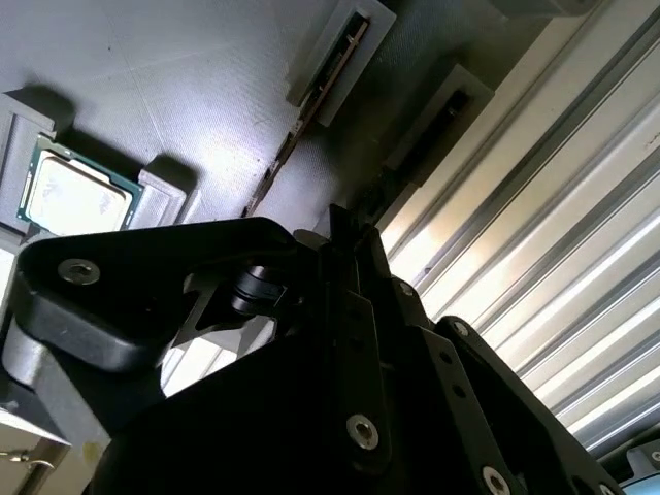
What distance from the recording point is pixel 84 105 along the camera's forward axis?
0.141 meters

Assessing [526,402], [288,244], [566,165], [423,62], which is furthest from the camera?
[566,165]

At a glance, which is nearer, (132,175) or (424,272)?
(132,175)

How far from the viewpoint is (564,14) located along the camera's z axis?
5.18 inches

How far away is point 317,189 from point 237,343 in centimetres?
8.5

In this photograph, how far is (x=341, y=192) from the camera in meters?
0.157

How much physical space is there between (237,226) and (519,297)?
0.143m

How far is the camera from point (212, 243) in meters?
0.097

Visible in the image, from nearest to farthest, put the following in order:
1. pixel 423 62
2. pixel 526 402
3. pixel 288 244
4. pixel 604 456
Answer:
pixel 526 402, pixel 288 244, pixel 423 62, pixel 604 456

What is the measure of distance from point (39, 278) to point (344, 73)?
0.294ft

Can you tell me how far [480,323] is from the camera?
0.198 meters

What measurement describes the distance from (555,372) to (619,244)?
0.079m

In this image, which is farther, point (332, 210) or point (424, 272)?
point (424, 272)

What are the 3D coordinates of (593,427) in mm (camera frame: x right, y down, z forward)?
(155, 106, 237)

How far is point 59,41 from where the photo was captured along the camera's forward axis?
0.131 metres

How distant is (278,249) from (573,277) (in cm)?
14.7

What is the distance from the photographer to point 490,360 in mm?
103

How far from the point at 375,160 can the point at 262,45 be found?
0.180 ft

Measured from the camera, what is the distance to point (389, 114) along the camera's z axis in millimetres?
143

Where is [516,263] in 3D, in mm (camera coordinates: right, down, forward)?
(83, 7, 180)

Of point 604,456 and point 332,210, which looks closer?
point 332,210

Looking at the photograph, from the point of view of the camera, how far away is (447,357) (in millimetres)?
89

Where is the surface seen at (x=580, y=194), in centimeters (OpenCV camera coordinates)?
(10.2, -2.1, 16.4)
